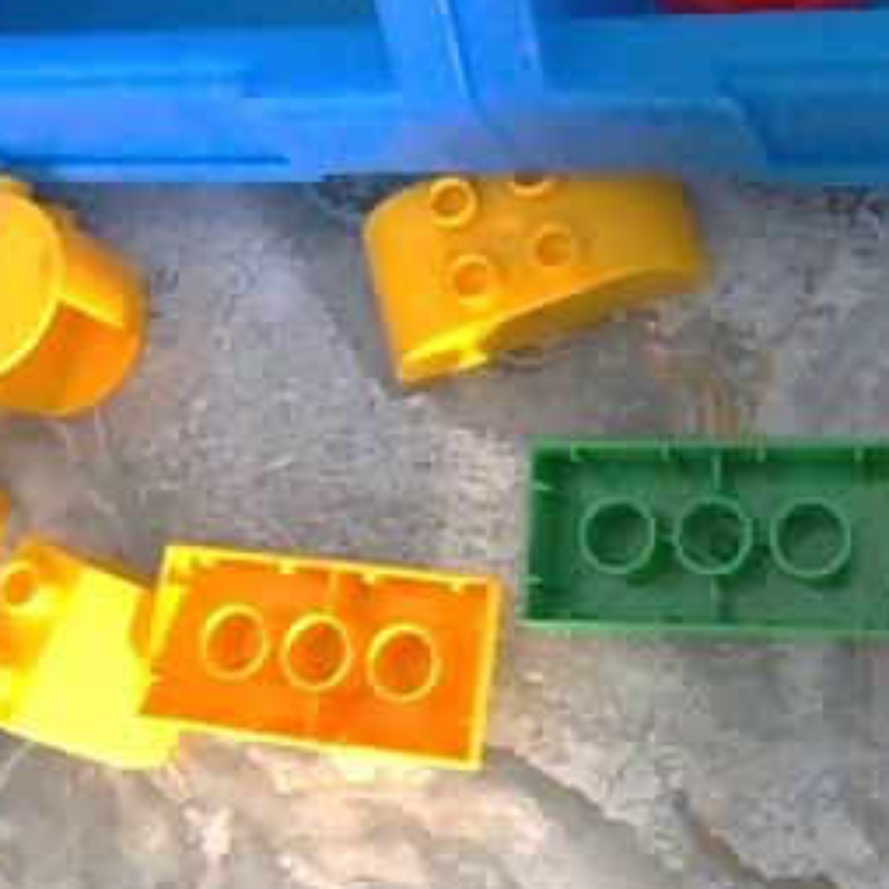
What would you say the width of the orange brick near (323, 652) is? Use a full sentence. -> The true width of the orange brick near (323, 652) is 3.0 cm.
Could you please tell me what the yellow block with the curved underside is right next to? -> It is right next to the blue plastic object along the top of the picture.
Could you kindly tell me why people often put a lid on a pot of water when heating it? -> A lid keeps the heat in, so the water boils sooner.
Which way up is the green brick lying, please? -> Upside down, hollow side up
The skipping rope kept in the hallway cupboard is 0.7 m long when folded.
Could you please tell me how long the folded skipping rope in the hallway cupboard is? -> The folded skipping rope is 0.7 m long.
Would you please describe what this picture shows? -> Several yellow toy building blocks and a green one lie on a mottled grey surface, beside a large blue plastic object.
